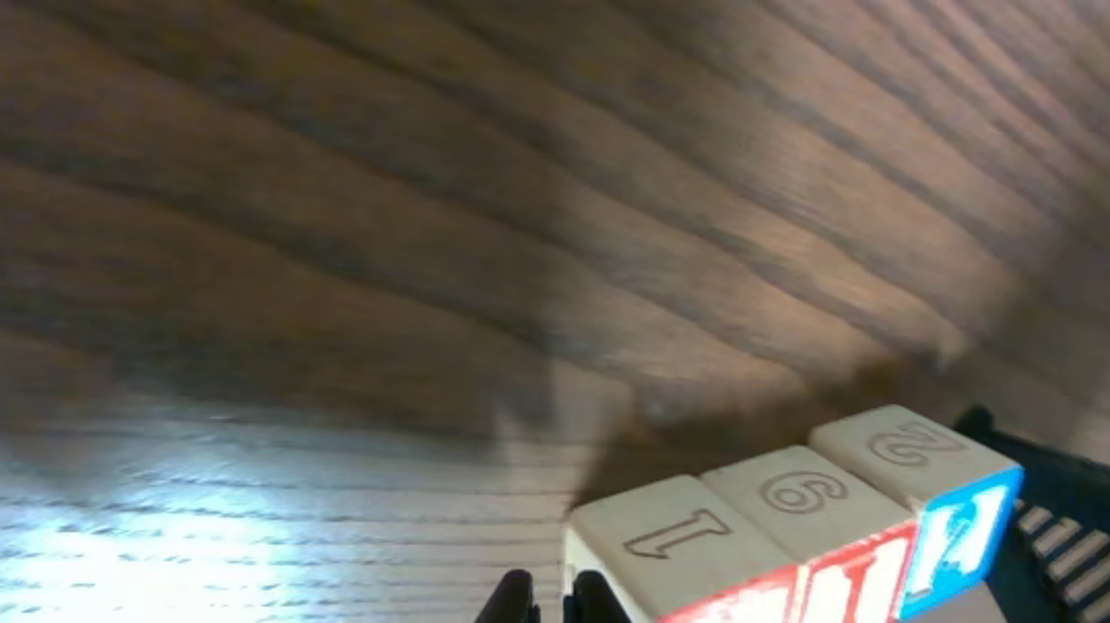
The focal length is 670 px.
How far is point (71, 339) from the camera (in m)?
0.078
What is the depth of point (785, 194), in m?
0.119
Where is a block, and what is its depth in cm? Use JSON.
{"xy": [923, 465], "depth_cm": 13.4}
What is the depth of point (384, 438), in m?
0.102
